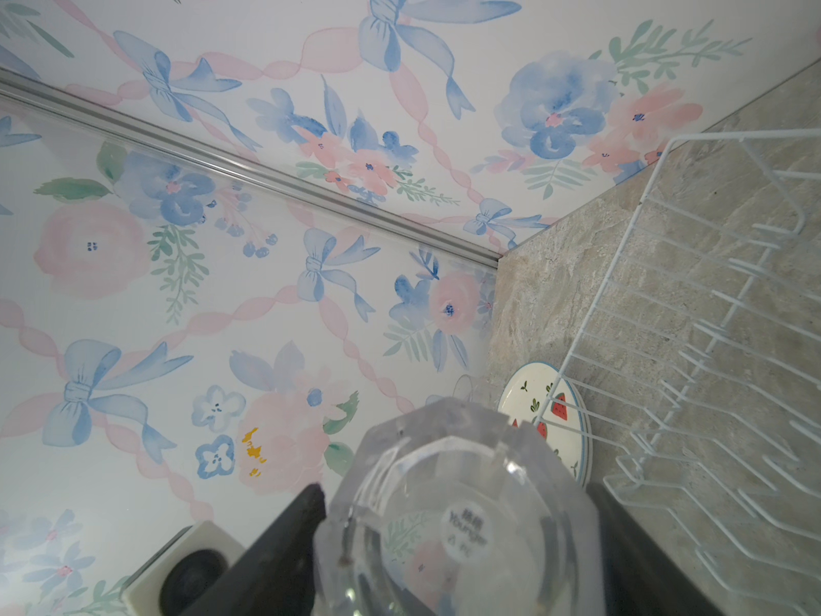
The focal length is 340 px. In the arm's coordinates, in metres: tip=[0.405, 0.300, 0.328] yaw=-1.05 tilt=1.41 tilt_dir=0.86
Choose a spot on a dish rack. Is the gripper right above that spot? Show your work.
Dish rack: at (768, 362)
Going straight down, the gripper lands at: (449, 505)
Gap right in the picture ≈ -0.010 m (as if seen from straight overhead; perspective puts the point's pixel right of the landing spot)
Gap up in the picture ≈ 0.136 m
Picture right, in the arm's axes = (cos(yaw), sin(yaw)) = (cos(-1.05), sin(-1.05)) = (0.498, -0.867)
Picture up, in the arm's axes = (-sin(yaw), cos(yaw)) = (0.867, 0.498)
Move = gap right * picture right + gap up * picture up = -0.010 * (0.498, -0.867) + 0.136 * (0.867, 0.498) = (0.113, 0.076) m
Goal = tip + move = (0.405, 0.300) + (0.113, 0.076) = (0.518, 0.376) m
Distance to move = sqrt(0.113^2 + 0.076^2) = 0.136 m
Lined up (within 0.02 m)? 0.136 >= 0.02, so no
